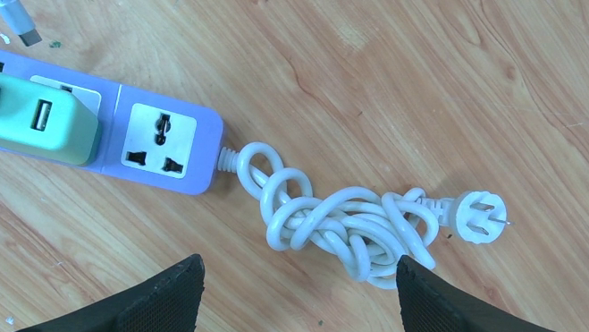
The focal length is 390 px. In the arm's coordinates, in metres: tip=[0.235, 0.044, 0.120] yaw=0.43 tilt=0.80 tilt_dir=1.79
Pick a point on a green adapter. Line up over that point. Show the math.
Green adapter: at (40, 124)
Where the gripper would land: (279, 237)
Gap right in the picture ~ -0.101 m
Gap up in the picture ~ 0.054 m
Picture right, in the arm's axes = (cos(yaw), sin(yaw)) = (cos(0.43), sin(0.43)) = (0.909, 0.417)
Picture up, in the arm's axes = (-sin(yaw), cos(yaw)) = (-0.417, 0.909)
Move = gap right * picture right + gap up * picture up = -0.101 * (0.909, 0.417) + 0.054 * (-0.417, 0.909) = (-0.114, 0.007) m
Goal = tip + move = (0.235, 0.044) + (-0.114, 0.007) = (0.121, 0.051) m
Distance to move = sqrt((-0.114)**2 + 0.007**2) = 0.114 m
Lined up before moving (within 0.02 m)? 0.114 >= 0.02, so no
